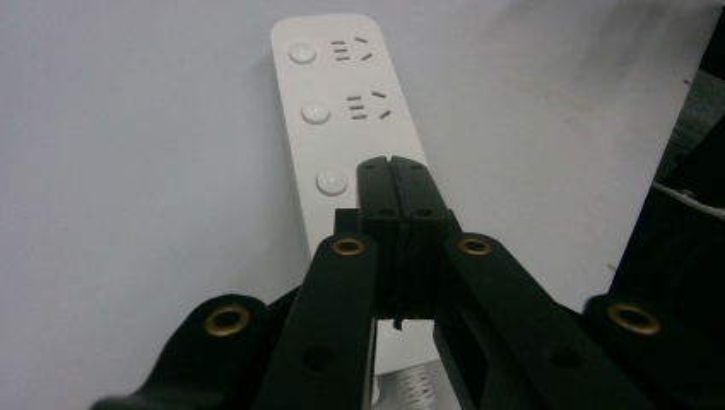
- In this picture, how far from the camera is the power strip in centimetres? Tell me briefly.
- The depth at the power strip is 20.0 centimetres.
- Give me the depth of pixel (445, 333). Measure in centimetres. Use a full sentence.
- The distance between the camera and pixel (445, 333) comes out to 8.1 centimetres.
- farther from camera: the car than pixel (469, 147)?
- I can't see the car here.
